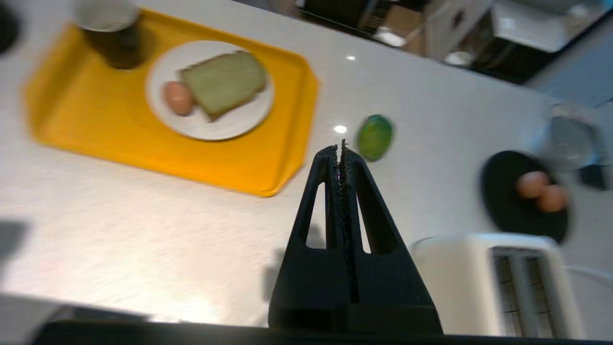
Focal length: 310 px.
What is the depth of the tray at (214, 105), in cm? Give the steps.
True size ≈ 41.9 cm
Edge pixels: (42, 64), (310, 128)
Size in the image = √((310 − 42)² + (128 − 64)²) = 276 px
Distance from the camera = focal length × true size / size in the image = 310 × 41.9 / 276 = 47.1 cm
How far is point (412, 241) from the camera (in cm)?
52.6
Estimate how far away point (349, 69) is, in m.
0.61
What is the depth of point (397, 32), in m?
1.78
